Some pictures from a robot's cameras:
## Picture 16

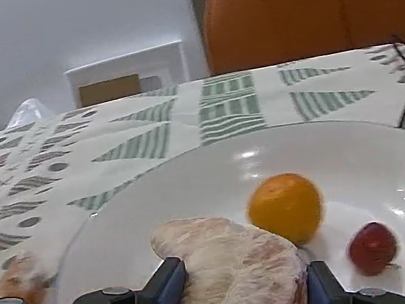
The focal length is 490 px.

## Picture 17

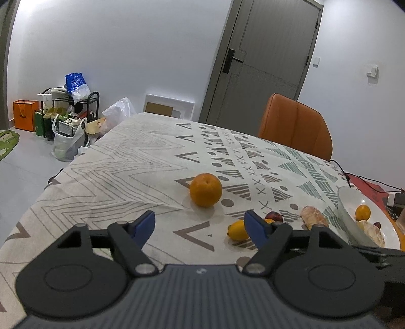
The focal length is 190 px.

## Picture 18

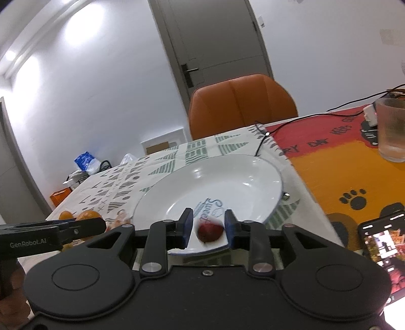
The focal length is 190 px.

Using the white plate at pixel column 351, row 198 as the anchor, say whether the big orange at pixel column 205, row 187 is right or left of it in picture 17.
Left.

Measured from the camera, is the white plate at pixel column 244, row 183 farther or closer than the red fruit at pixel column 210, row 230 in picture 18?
Farther.

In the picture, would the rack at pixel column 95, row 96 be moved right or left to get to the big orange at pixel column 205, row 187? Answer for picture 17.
Right.

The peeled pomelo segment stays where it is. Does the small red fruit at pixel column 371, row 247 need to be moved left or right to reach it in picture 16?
Left.

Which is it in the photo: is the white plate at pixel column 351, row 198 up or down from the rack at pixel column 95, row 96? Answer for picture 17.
Down.

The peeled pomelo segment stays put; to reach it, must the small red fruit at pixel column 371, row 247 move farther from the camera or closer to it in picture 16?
Closer.

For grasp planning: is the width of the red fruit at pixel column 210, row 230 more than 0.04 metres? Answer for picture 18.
No.

